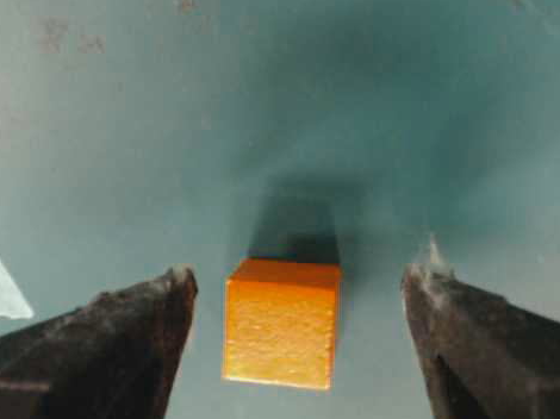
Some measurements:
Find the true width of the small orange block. About 26 mm.
